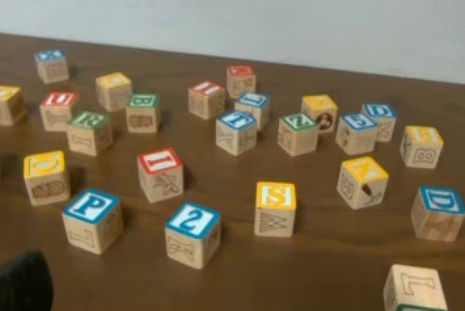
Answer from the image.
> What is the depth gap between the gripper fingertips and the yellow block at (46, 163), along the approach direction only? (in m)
Estimated 0.227 m.
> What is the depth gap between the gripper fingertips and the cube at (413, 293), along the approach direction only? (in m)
Estimated 0.124 m.
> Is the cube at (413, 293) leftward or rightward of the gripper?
Hmm, right.
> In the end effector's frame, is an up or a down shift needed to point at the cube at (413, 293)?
To aim directly at the cube at (413, 293), the end effector must shift, in its own frame, down.
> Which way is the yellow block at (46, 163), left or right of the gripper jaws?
Left.
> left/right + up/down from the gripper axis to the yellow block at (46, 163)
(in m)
The gripper should go 0.175 m to the left and 0.092 m down.
